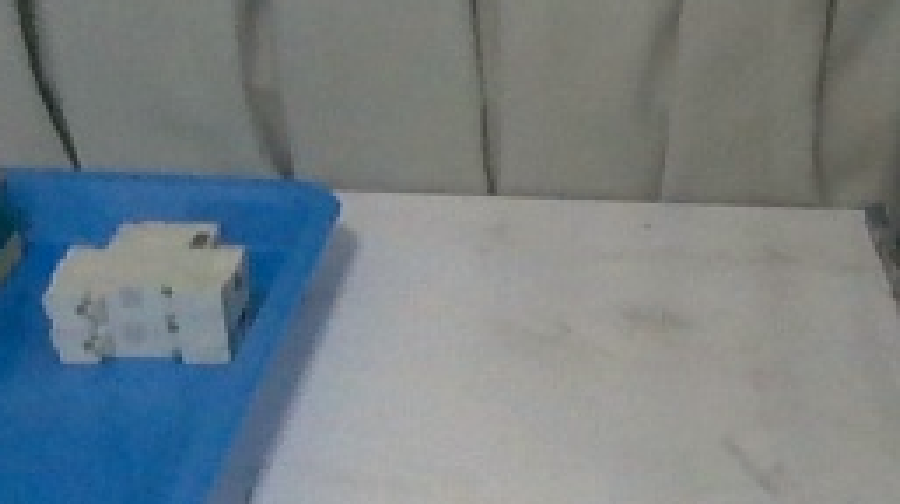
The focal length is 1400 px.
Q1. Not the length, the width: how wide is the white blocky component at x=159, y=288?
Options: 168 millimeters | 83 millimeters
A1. 83 millimeters

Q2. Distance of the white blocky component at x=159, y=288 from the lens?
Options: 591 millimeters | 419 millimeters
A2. 591 millimeters

